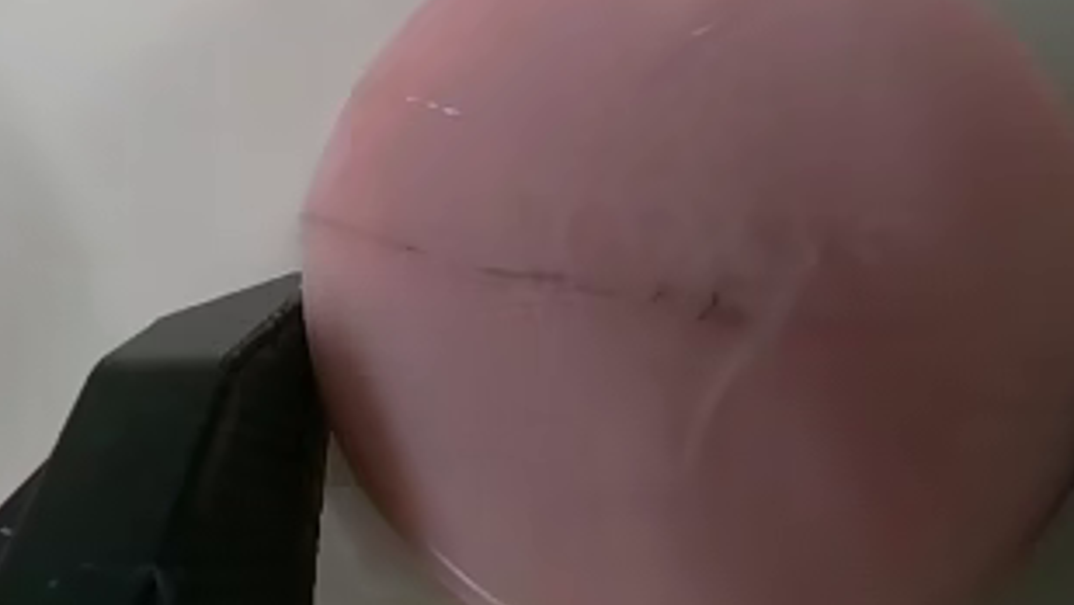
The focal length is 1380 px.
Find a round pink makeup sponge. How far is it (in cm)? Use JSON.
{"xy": [707, 259], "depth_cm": 8.1}
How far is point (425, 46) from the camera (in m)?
0.09
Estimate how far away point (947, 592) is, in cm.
7.9
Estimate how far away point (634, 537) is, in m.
0.08
